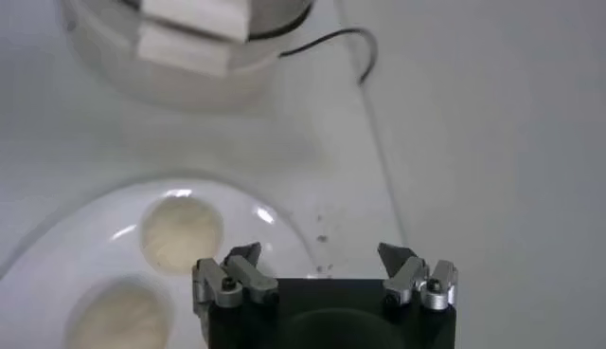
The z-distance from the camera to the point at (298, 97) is 0.525 m.
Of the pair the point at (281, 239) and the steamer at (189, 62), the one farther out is the point at (281, 239).
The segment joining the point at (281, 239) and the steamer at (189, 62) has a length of 0.225 m.
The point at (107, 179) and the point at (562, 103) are 0.495 m apart.
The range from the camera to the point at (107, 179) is 0.342 m.
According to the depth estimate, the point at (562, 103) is 0.328 m from the camera.
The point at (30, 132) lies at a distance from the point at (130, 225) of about 0.144 m.
